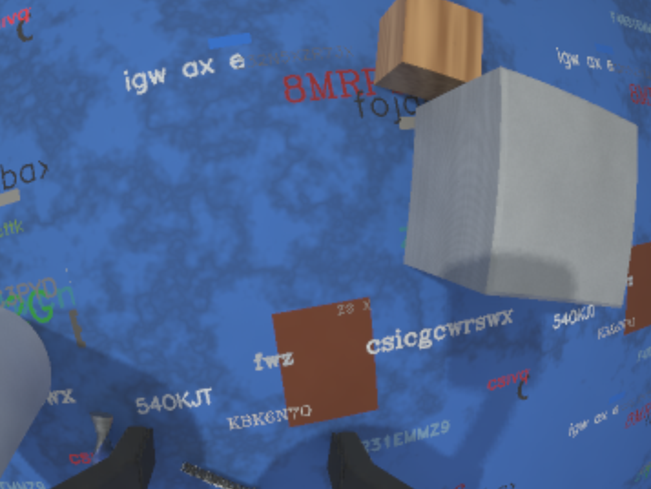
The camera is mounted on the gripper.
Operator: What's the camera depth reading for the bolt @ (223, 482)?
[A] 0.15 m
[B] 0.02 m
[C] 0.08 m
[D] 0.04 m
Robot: [A] 0.15 m
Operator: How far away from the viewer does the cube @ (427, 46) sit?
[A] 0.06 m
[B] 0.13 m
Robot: [B] 0.13 m
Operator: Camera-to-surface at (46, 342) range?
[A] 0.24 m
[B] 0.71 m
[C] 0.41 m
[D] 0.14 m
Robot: [D] 0.14 m
